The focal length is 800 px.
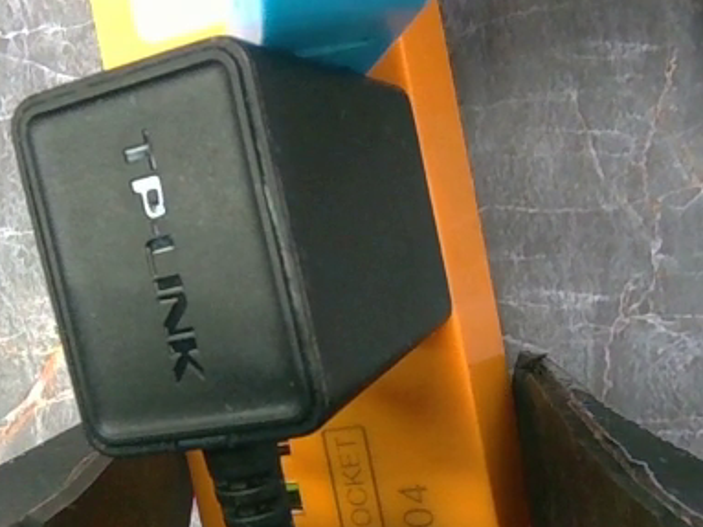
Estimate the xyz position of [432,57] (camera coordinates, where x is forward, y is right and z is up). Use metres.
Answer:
(0.120, 0.012, 0.031)

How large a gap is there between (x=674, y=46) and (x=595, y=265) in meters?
0.043

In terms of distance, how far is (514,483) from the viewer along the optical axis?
129 mm

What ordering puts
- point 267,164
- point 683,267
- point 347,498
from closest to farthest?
point 267,164
point 347,498
point 683,267

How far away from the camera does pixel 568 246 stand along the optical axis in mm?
150

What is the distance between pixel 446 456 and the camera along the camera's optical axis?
115 millimetres

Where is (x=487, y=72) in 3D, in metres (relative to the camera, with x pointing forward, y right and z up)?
(0.150, 0.026, 0.036)

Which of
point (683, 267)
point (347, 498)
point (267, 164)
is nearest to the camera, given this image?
point (267, 164)

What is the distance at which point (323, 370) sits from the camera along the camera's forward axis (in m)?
0.074

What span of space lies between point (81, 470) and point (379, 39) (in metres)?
0.058

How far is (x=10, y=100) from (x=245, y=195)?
0.360 feet

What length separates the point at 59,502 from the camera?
0.081 m

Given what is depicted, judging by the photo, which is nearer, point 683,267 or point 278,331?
point 278,331

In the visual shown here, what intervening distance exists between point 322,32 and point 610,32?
92 mm

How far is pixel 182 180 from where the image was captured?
0.241 feet

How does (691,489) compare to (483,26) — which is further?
(483,26)

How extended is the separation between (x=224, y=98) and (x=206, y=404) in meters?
0.029

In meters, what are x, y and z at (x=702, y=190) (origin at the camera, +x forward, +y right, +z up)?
(0.147, 0.066, 0.014)

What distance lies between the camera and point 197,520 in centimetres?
16.1

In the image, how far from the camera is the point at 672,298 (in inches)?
5.85

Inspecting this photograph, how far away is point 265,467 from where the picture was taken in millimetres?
90

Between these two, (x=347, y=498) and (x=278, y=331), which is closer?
(x=278, y=331)
